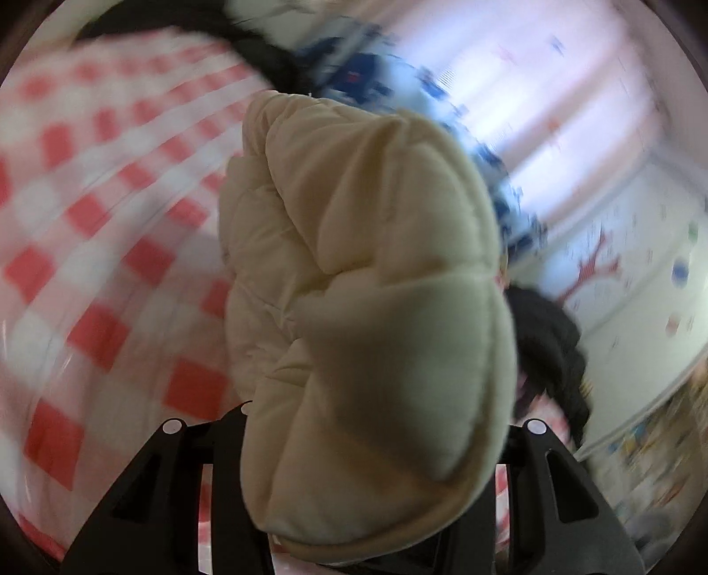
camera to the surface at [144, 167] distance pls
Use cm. About 28.1 centimetres
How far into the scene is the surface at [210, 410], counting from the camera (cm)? About 19.2 centimetres
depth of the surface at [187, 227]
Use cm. About 29.0 centimetres
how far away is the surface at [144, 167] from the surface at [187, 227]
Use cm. About 14.1 centimetres
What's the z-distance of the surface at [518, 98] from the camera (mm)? About 793 millimetres
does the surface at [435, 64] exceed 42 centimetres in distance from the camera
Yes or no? Yes
